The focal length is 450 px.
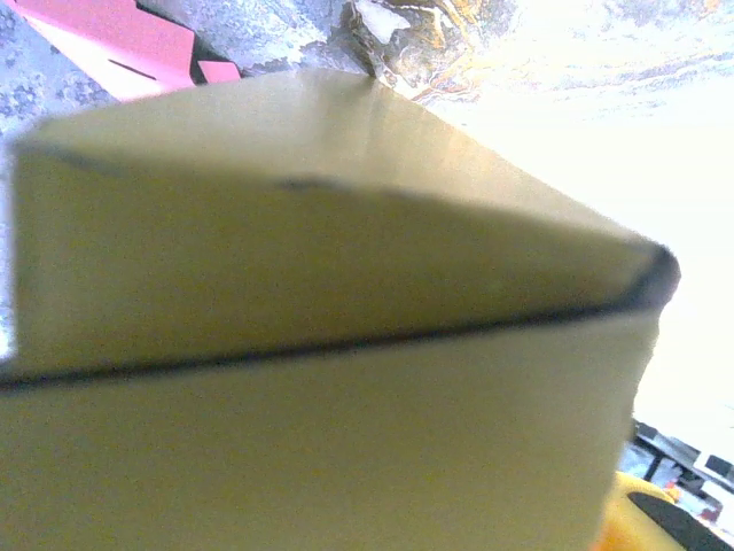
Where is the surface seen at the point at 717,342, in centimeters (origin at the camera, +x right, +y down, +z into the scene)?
(20.1, 3.8, 25.5)

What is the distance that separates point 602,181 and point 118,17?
292mm

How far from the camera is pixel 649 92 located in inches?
4.64

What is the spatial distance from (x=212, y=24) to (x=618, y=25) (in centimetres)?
21.1

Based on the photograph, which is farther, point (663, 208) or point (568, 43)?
point (663, 208)

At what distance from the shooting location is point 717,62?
0.326 ft

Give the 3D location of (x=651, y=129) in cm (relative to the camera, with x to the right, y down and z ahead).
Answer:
(8.3, -4.3, 13.0)

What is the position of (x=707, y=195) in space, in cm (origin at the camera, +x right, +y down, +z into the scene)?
(10.9, -2.6, 14.3)

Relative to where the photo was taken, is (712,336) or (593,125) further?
(712,336)

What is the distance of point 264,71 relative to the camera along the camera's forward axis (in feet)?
0.853

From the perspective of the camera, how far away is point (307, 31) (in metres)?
0.189

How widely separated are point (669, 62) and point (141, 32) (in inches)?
11.28

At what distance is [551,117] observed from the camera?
5.97 inches

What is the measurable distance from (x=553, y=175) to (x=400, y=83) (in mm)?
74

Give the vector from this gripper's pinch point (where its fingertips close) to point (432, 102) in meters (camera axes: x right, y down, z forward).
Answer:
(0.026, -0.108, 0.094)

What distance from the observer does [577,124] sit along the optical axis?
14.7cm

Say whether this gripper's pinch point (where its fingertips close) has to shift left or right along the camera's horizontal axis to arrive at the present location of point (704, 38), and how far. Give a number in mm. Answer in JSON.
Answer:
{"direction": "right", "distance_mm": 72}

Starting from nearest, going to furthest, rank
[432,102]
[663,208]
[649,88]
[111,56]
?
[649,88] → [663,208] → [432,102] → [111,56]

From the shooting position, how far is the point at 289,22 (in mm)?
190

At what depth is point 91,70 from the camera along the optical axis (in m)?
0.361

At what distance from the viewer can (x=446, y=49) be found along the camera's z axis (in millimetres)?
149

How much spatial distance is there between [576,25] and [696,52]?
27 mm

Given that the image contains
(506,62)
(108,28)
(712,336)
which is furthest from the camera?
(108,28)

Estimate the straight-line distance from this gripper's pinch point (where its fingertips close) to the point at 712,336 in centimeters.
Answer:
25.2

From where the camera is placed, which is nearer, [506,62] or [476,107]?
[506,62]

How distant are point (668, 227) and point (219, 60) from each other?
0.859 feet
